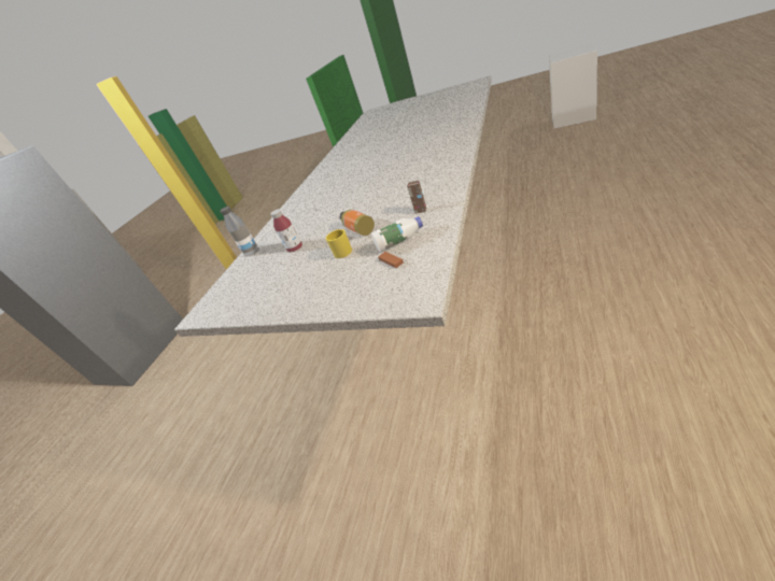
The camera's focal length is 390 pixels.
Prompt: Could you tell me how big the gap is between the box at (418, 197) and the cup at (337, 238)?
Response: Approximately 210 mm.

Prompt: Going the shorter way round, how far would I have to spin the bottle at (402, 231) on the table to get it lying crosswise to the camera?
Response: Approximately 20°.

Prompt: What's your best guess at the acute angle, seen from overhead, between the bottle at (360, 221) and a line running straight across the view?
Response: Approximately 54°.

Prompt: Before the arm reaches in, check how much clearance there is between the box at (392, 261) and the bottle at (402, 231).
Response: Approximately 10 mm.

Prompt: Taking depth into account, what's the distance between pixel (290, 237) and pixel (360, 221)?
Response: Approximately 227 mm.

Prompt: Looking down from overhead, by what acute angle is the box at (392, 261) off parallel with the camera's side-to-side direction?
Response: Approximately 52°.

